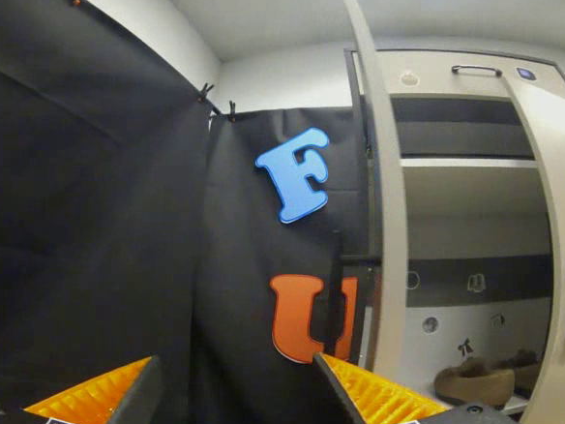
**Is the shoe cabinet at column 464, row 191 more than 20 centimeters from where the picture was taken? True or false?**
True.

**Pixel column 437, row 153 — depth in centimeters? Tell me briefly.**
Approximately 61.8 centimeters.

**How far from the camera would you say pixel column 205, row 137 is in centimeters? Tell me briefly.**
Close to 113.8 centimeters.

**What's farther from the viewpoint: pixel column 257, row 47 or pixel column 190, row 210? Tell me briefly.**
Farther: pixel column 257, row 47

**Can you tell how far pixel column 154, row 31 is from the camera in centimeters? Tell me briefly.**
Looks like 124.3 centimeters.

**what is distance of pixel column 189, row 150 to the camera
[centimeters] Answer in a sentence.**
I'd estimate 101.3 centimeters.

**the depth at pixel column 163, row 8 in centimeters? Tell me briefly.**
Roughly 128.3 centimeters.

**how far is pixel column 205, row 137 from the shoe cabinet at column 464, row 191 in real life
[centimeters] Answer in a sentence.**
The distance is about 93.7 centimeters.

